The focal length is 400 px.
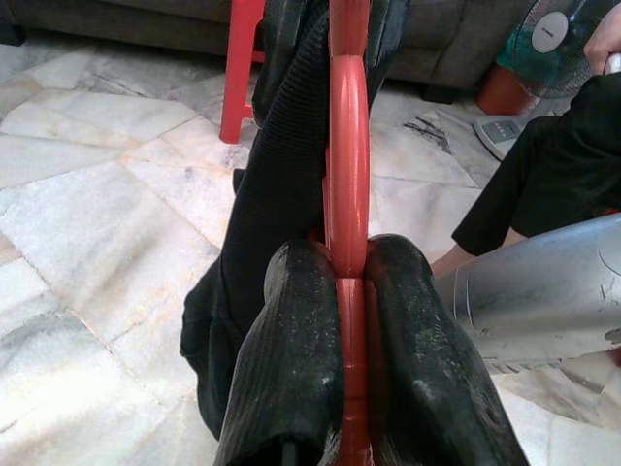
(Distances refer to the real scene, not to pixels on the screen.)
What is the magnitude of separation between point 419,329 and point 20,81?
1.525 metres

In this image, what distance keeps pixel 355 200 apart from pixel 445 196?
4.014ft

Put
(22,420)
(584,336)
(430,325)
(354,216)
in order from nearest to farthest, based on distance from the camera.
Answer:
(430,325)
(354,216)
(584,336)
(22,420)

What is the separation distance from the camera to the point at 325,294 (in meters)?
0.068

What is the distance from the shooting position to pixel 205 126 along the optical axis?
1.208m

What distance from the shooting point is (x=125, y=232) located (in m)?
0.930

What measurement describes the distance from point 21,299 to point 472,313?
0.870 metres

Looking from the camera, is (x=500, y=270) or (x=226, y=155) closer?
(x=500, y=270)

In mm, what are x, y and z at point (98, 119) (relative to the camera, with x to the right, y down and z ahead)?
(-637, -331, 1140)

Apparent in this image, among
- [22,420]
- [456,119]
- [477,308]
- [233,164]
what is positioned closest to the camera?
[477,308]

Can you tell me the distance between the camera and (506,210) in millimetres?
752

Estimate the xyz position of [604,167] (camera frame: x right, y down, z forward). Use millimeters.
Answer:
(447, -101, 602)

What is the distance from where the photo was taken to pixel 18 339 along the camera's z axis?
740 mm

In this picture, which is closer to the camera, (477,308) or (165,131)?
(477,308)

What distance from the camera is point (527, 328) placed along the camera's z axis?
267 millimetres

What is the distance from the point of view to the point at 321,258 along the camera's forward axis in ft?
0.254

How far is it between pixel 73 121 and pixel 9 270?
1.639ft

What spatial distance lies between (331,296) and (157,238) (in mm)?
950

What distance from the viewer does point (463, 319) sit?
0.994 ft

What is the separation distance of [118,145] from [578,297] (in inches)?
45.30

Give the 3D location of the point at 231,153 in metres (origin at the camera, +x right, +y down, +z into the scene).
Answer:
(-0.250, -0.235, 1.166)

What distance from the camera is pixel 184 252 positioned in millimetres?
932

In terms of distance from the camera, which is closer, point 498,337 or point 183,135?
point 498,337
